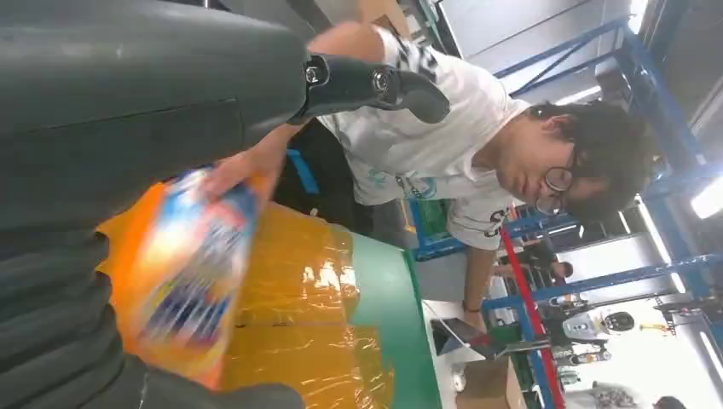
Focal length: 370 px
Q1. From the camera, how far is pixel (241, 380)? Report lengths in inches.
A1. About 12.9 in

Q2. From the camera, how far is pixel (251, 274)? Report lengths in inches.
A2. About 14.8 in

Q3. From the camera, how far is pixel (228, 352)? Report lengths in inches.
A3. About 12.7 in

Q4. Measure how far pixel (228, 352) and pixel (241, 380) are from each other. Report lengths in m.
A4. About 0.030 m

